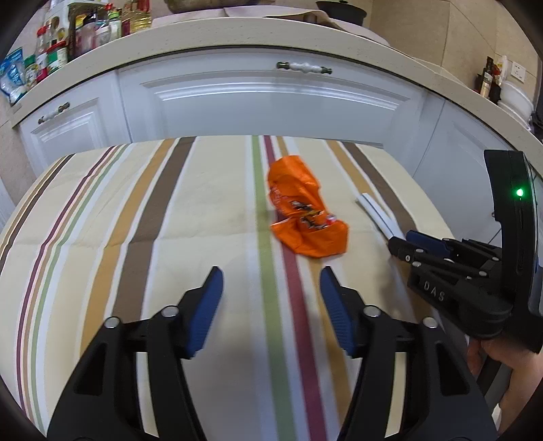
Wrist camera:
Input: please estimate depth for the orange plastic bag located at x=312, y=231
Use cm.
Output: 16.0 centimetres
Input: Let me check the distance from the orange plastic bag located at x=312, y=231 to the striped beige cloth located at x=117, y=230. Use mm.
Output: 194 millimetres
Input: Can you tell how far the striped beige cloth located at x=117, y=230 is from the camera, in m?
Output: 0.176 metres
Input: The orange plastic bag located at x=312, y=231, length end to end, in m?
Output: 0.086 metres
